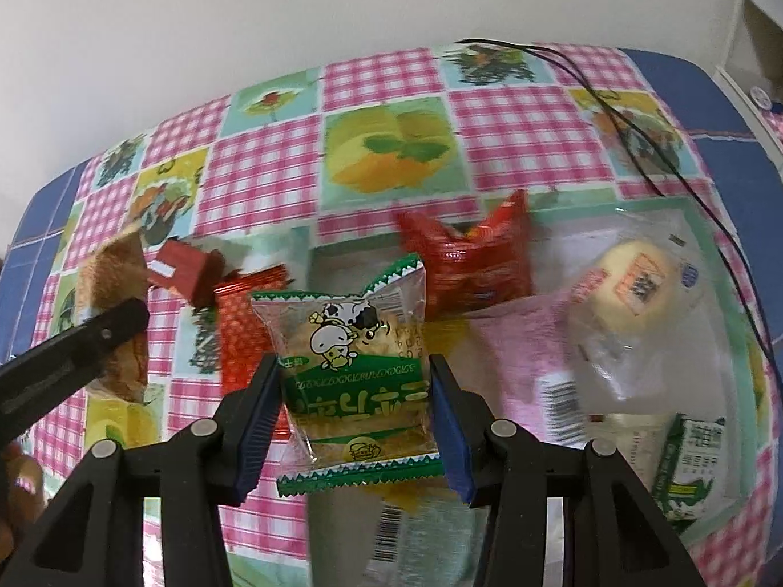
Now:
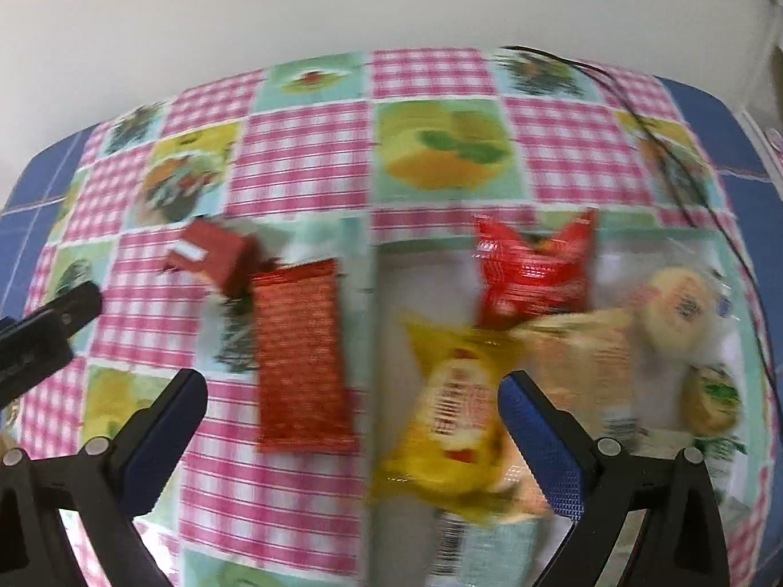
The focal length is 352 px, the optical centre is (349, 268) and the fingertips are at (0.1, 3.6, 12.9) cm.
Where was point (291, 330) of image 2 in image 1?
[246, 333]
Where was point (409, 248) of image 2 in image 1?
[343, 249]
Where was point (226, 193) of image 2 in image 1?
[196, 214]
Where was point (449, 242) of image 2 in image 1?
[381, 240]
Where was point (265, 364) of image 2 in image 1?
[226, 364]
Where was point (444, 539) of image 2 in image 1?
[381, 524]
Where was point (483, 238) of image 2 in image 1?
[407, 232]
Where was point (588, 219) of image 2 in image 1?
[514, 201]
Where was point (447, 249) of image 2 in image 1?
[379, 247]
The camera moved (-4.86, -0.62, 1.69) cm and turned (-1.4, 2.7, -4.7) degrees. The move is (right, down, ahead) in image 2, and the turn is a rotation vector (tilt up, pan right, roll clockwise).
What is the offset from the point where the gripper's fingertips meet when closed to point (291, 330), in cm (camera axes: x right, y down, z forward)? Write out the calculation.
Match in image 1: (246, 333)
Lens distortion: small
With the camera's turn undone = (246, 333) rotated by (1.4, -2.7, 4.7) degrees = (223, 316)
Parallax in x = 223 − 291 = -68 px
Pixels from centre = 223 − 349 = -126 px
Depth = (focal length × move right − pixels from centre × move ahead) / parallax = (352 × (-4.86) − (-126) × 1.69) / (-68) = (-1710.72 − (-212.94)) / (-68) = -1497.78 / (-68) = 22.0 cm
Right of the camera = (x − centre x) × depth / focal length = (291 − 349) × 22.0 / 352 = -3.6 cm
Down from the camera = (y − centre y) × depth / focal length = (330 − 268) × 22.0 / 352 = 3.9 cm
Offset = (right, down, depth) − fingertips = (-3.6, 3.9, 22.0) − (0.1, 3.6, 12.9) = (-3.7, 0.3, 9.1) cm
Would closing now pinch that exact spot? no
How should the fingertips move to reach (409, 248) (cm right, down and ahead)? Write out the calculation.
Match in image 1: (343, 249)
Lens distortion: small
With the camera's turn undone = (343, 249) rotated by (1.4, -2.7, 4.7) degrees = (328, 239)
Parallax in x = 328 − 409 = -81 px
Pixels from centre = 328 − 349 = -21 px
Depth = (focal length × move right − pixels from centre × move ahead) / parallax = (352 × (-4.86) − (-21) × 1.69) / (-81) = (-1710.72 − (-35.49)) / (-81) = -1675.23 / (-81) = 20.7 cm
Right of the camera = (x − centre x) × depth / focal length = (409 − 349) × 20.7 / 352 = 3.5 cm
Down from the camera = (y − centre y) × depth / focal length = (248 − 268) × 20.7 / 352 = -1.2 cm
Offset = (right, down, depth) − fingertips = (3.5, -1.2, 20.7) − (0.1, 3.6, 12.9) = (3.4, -4.8, 7.8) cm
Would closing now pinch that exact spot? no
